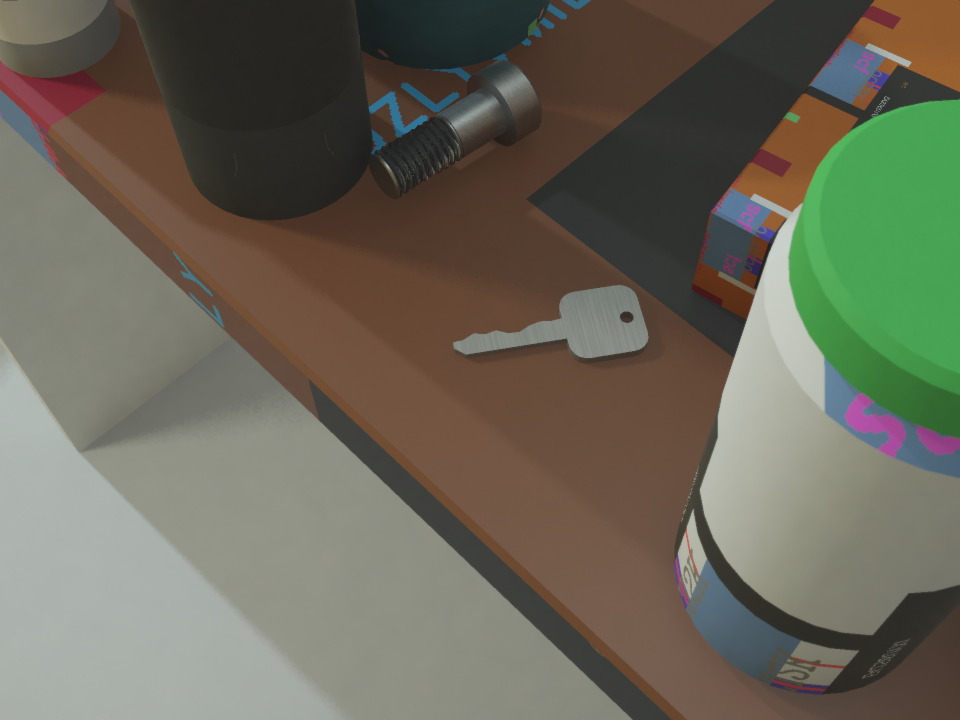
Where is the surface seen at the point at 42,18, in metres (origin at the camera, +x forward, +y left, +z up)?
(0.372, 0.140, 0.109)

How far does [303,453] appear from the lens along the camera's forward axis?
42.69 inches

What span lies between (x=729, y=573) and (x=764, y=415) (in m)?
0.059

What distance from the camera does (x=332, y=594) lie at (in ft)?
3.322

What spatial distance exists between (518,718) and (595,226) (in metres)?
0.686

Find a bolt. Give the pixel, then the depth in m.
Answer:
(461, 129), 0.353 m

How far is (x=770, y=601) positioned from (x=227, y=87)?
7.49 inches

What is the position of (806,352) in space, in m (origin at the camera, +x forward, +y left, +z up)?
(0.185, -0.052, 0.001)

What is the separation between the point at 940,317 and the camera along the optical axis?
0.168 meters

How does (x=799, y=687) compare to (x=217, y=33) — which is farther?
(x=217, y=33)

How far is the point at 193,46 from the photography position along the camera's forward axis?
11.81 inches

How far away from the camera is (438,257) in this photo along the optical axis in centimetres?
35.1

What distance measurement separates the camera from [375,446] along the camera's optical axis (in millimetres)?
325

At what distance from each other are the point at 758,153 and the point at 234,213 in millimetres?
158

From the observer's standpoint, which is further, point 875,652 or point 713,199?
point 713,199

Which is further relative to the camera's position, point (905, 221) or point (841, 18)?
point (841, 18)

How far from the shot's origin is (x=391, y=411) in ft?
1.063

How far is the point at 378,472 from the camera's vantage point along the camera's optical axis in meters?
0.341
